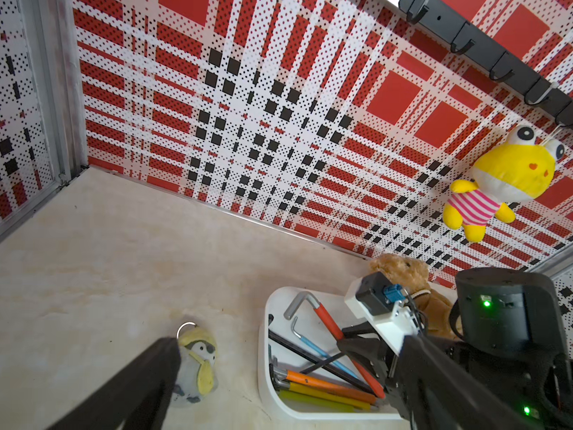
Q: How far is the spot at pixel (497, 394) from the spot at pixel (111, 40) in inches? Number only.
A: 25.1
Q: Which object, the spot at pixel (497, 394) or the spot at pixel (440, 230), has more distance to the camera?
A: spot at pixel (440, 230)
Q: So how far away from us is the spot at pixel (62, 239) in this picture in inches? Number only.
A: 14.6
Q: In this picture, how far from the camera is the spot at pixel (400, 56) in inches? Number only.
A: 15.5
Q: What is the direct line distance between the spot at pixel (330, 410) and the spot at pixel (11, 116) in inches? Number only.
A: 24.7
